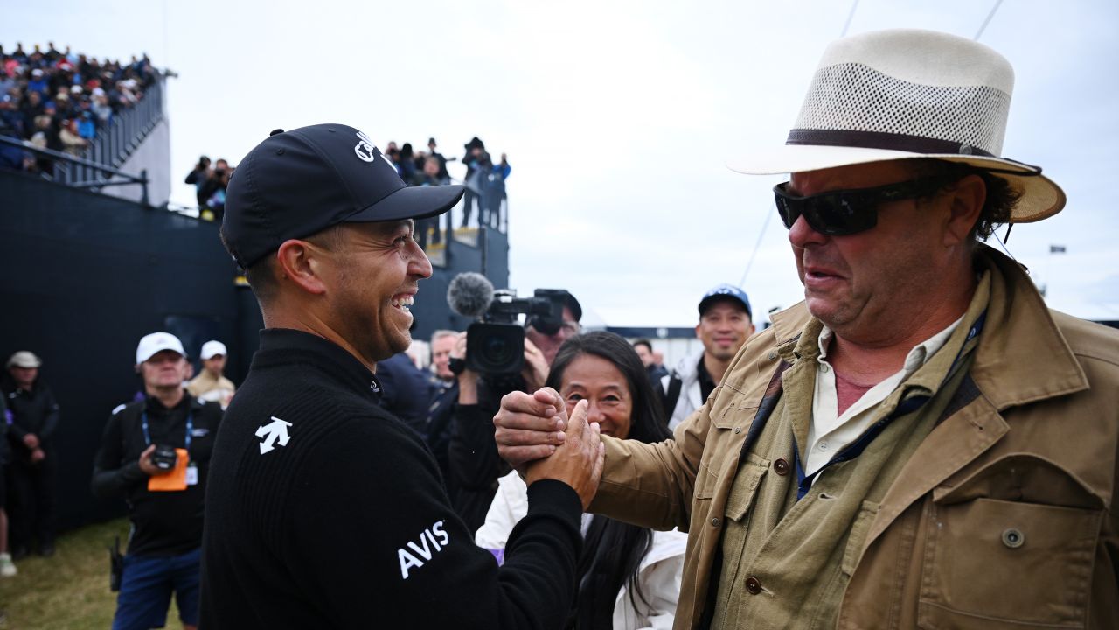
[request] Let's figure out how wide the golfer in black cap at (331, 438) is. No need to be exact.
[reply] 54 cm
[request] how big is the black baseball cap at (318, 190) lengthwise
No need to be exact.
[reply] 27 cm
